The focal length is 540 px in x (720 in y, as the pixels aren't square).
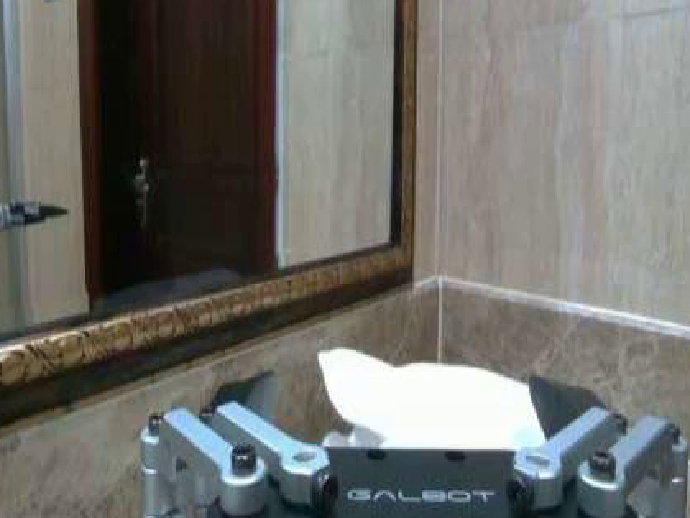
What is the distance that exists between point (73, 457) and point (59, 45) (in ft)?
4.829

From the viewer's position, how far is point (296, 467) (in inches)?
5.30

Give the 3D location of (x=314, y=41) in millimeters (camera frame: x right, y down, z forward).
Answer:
(-56, -306, 1000)

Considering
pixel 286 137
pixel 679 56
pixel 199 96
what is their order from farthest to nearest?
pixel 199 96 → pixel 286 137 → pixel 679 56

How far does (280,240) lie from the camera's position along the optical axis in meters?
1.083

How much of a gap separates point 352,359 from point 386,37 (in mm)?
485

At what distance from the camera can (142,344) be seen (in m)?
0.456

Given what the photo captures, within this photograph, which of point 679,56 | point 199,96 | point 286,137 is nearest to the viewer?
point 679,56

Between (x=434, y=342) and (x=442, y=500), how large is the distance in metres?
0.729

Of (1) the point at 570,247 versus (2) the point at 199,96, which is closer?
(1) the point at 570,247

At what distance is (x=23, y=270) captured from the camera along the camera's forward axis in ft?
5.981

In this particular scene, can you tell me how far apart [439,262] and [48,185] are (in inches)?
54.36

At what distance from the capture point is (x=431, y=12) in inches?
31.87

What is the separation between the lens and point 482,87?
0.789 metres

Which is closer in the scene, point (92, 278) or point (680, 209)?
point (680, 209)

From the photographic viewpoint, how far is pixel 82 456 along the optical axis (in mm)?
447

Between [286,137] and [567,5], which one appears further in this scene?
[286,137]

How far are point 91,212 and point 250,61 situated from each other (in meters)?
0.622

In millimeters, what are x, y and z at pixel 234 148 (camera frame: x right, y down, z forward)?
(-269, -203, 1323)

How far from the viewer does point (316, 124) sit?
1.011 metres

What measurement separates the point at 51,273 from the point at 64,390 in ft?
4.847

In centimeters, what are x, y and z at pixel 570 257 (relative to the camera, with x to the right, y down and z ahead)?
(31.2, -0.2, 72.8)

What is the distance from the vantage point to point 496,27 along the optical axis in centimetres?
76.8
